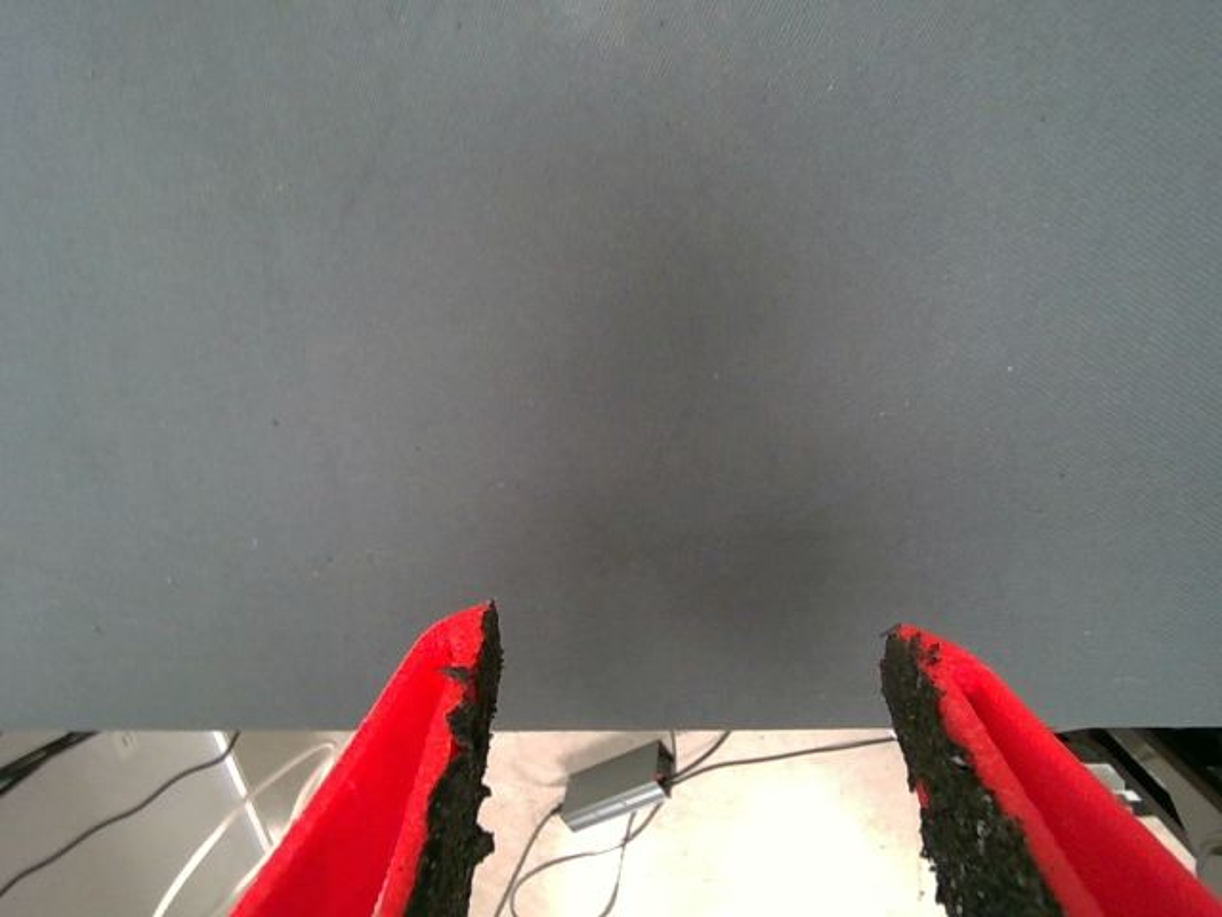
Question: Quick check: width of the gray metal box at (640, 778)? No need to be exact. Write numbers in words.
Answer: four inches

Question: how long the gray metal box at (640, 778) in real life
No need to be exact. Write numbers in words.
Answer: nine inches

